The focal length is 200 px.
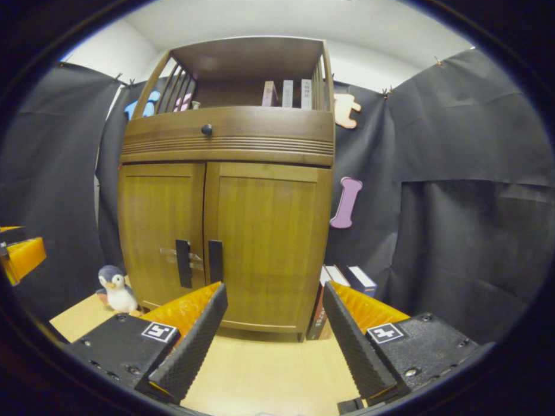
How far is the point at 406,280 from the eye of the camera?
0.774 meters

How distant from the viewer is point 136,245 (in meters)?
0.408

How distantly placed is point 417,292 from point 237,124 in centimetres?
106.8

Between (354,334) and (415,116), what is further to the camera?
(415,116)

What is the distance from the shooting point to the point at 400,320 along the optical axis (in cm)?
7.3

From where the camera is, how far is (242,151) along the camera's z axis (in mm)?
382

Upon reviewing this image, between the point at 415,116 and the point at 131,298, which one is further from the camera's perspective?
the point at 415,116

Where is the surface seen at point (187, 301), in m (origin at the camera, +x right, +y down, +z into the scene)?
(-0.063, 0.074, 0.106)

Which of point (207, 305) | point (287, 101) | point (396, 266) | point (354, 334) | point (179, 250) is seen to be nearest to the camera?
point (354, 334)

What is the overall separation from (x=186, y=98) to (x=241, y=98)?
0.873ft

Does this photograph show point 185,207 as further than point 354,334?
Yes

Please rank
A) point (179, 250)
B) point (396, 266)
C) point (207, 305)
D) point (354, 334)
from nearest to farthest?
point (354, 334), point (207, 305), point (179, 250), point (396, 266)

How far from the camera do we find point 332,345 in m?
0.451

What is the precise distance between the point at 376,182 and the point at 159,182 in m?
1.040

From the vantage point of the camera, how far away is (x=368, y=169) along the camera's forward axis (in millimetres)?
973

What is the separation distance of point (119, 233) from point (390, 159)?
4.395 feet

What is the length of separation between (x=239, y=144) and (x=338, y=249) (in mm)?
859

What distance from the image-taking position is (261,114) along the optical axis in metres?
0.380

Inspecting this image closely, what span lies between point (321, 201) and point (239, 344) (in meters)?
0.551

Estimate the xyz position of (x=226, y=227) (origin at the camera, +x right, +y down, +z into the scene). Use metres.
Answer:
(-0.111, 0.050, 0.404)

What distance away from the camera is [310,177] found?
15.27 inches

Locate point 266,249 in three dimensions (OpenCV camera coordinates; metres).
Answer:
(-0.024, 0.104, 0.409)

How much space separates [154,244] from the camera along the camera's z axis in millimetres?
409
